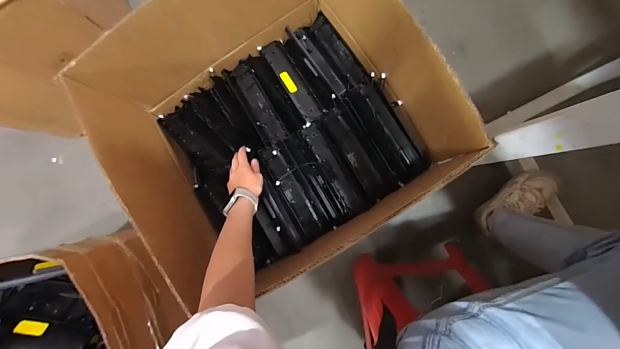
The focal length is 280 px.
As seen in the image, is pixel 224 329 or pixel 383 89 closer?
pixel 224 329

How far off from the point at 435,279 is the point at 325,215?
18.06 inches

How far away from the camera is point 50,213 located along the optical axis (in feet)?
3.666

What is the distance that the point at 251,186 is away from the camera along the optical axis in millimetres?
555

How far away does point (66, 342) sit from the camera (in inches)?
20.98

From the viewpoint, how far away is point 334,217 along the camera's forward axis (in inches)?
27.45

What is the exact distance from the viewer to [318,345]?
3.285 ft

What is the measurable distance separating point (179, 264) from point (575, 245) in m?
0.732

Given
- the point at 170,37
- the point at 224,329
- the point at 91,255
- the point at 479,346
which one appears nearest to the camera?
the point at 224,329

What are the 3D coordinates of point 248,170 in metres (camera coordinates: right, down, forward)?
(-0.129, -0.007, 0.582)

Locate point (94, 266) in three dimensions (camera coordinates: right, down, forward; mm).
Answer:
(-413, 177, 536)

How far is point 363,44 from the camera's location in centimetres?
66.5

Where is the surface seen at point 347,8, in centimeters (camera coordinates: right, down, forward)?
(8.3, -37.1, 62.4)

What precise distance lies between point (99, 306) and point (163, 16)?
54.9cm

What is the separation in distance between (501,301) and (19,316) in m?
0.854

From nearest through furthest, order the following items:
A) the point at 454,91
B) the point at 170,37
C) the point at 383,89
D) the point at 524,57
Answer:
the point at 454,91 → the point at 170,37 → the point at 383,89 → the point at 524,57

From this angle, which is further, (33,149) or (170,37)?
(33,149)

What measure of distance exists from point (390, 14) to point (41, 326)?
0.870 metres

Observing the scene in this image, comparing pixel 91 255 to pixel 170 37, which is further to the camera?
pixel 170 37

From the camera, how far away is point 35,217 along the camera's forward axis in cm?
109.8

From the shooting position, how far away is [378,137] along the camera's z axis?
0.694m

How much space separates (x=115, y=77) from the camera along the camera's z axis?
0.606 metres

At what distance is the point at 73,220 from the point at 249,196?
1089 mm
